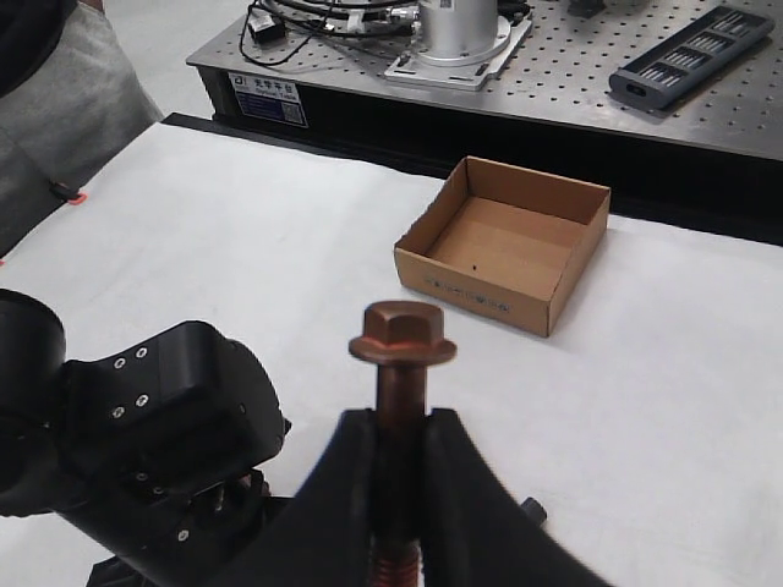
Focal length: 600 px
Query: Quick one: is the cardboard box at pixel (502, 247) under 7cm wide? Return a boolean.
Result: False
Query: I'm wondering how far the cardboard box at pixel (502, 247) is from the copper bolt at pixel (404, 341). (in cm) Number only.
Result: 49.1
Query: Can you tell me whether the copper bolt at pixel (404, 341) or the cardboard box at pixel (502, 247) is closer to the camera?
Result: copper bolt
